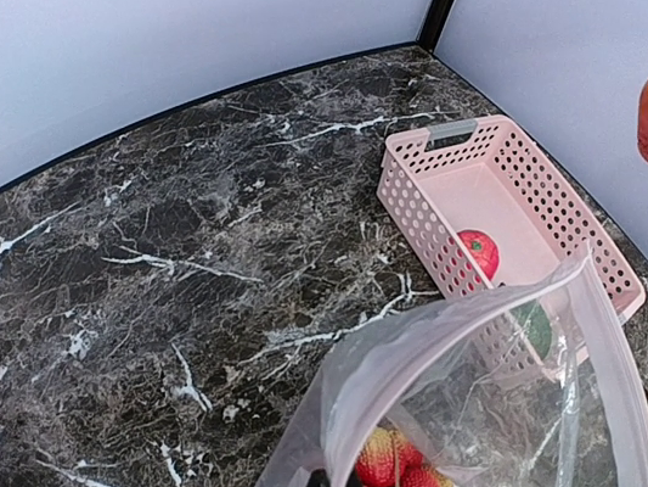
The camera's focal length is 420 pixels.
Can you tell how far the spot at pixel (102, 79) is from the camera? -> 0.447 m
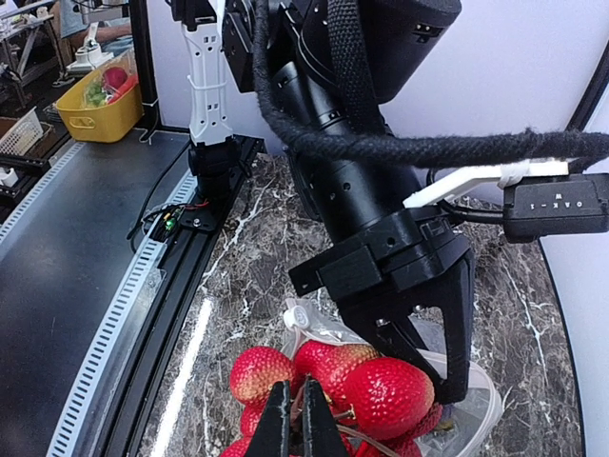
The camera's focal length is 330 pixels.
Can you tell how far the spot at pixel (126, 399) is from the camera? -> 0.360 m
